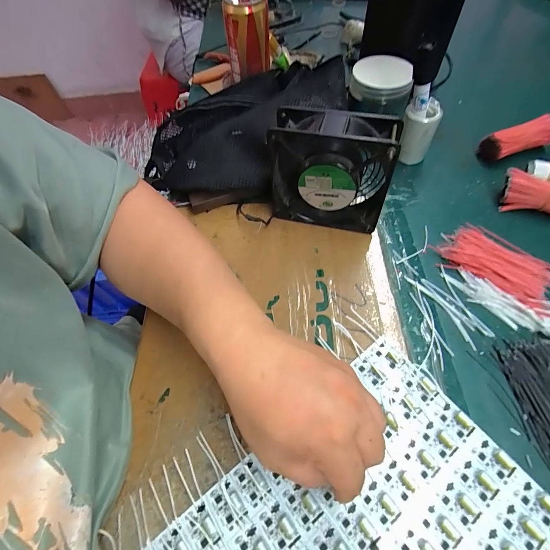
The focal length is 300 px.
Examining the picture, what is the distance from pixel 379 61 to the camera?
42.5cm

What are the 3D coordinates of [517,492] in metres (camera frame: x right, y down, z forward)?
(0.181, 0.162, 0.227)

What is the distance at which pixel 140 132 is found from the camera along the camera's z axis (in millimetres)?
896

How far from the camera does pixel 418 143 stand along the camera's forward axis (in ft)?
1.256

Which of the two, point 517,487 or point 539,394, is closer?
point 517,487

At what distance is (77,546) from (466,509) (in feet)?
0.873

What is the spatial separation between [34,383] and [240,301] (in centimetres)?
14.4

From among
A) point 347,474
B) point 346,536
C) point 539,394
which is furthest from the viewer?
point 539,394

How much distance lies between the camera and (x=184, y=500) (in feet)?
0.788

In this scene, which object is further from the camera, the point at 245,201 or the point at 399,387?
the point at 245,201

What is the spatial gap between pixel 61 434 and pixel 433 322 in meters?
0.323

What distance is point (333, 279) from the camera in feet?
1.083

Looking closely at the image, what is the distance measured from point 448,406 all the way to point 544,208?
25.6cm

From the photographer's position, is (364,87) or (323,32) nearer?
(364,87)

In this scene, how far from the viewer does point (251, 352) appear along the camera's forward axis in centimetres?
20.1

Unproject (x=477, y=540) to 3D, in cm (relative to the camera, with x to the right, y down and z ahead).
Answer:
(14.3, 18.7, 21.5)

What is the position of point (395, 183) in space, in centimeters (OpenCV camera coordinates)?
(15.5, -11.8, 39.4)

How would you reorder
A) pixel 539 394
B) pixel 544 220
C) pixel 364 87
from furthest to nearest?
pixel 364 87, pixel 544 220, pixel 539 394

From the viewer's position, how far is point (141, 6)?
2.980ft

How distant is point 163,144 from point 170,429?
0.346 m

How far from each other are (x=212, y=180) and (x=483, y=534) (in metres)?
0.406

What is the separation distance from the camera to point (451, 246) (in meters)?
0.332

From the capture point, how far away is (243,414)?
0.190 metres
